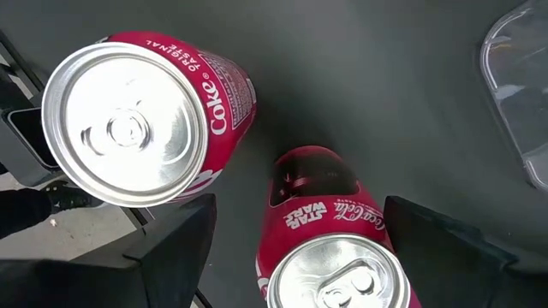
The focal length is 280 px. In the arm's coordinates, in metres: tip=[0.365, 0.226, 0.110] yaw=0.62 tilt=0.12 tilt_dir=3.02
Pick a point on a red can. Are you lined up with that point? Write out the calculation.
Red can: pixel (334, 257)
Where the gripper would land: (301, 149)
Error right in the picture ≈ 0.013 m
Error up in the picture ≈ -0.018 m
Picture right, in the arm's axes = (cos(yaw), sin(yaw)) = (cos(0.62), sin(0.62)) = (0.814, 0.581)
Picture up, in the arm's axes = (-sin(yaw), cos(yaw)) = (-0.581, 0.814)
Move = error right * picture right + error up * picture up = 0.013 * (0.814, 0.581) + (-0.018) * (-0.581, 0.814) = (0.021, -0.007) m
New position = tip + move = (0.365, 0.226) + (0.021, -0.007) = (0.386, 0.219) m
Distance to move = sqrt(0.021^2 + (-0.007)^2) = 0.022 m
Lined up (within 0.02 m)? 0.022 >= 0.02, so no
